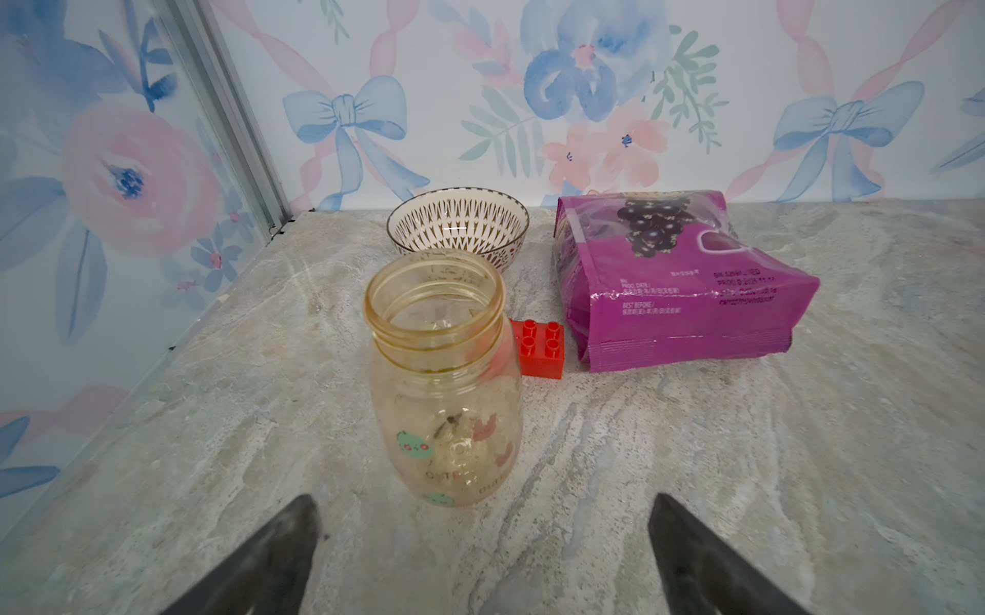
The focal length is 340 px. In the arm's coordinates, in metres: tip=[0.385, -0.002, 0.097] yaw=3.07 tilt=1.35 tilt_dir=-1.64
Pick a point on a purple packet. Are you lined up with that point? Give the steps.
Purple packet: pixel (672, 293)
Where the gripper would land if lowered straight down: (495, 601)
Offset right in the picture ≈ 0.107 m
Offset up in the picture ≈ 0.118 m
Picture right, in the arm's axes = (cos(yaw), sin(yaw)) = (cos(3.07), sin(3.07)) = (-0.997, 0.072)
Picture up, in the arm's axes = (-sin(yaw), cos(yaw)) = (-0.072, -0.997)
Move = offset right * picture right + offset up * picture up = 0.107 * (-0.997, 0.072) + 0.118 * (-0.072, -0.997) = (-0.115, -0.110) m
Target = tip + move = (0.385, -0.002) + (-0.115, -0.110) = (0.270, -0.112) m
Length of the move = sqrt((-0.115)^2 + (-0.110)^2) = 0.159 m
Lined up (within 0.02 m)? 0.159 >= 0.02, so no
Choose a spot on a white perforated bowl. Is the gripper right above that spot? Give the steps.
White perforated bowl: pixel (477, 221)
Where the gripper would land if lowered straight down: (495, 601)
Offset right in the picture ≈ -0.008 m
Offset up in the picture ≈ 0.257 m
Picture right, in the arm's axes = (cos(yaw), sin(yaw)) = (cos(3.07), sin(3.07)) = (-0.997, 0.072)
Picture up, in the arm's axes = (-sin(yaw), cos(yaw)) = (-0.072, -0.997)
Move = offset right * picture right + offset up * picture up = -0.008 * (-0.997, 0.072) + 0.257 * (-0.072, -0.997) = (-0.011, -0.257) m
Target = tip + move = (0.385, -0.002) + (-0.011, -0.257) = (0.374, -0.259) m
Length of the move = sqrt((-0.011)^2 + (-0.257)^2) = 0.257 m
Lined up (within 0.02 m)? 0.257 >= 0.02, so no
